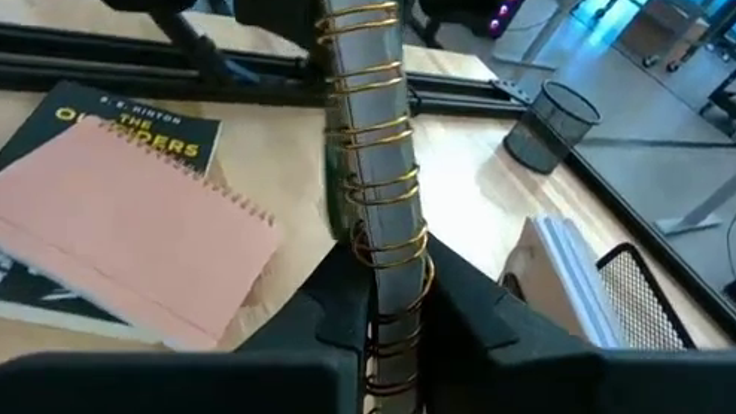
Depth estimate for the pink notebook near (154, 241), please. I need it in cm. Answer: 32.7 cm
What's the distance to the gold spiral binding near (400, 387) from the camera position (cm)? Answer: 8.5 cm
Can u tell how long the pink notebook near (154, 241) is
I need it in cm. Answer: 18.0 cm
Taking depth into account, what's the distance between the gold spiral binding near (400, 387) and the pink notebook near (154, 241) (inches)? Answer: 11.1 in
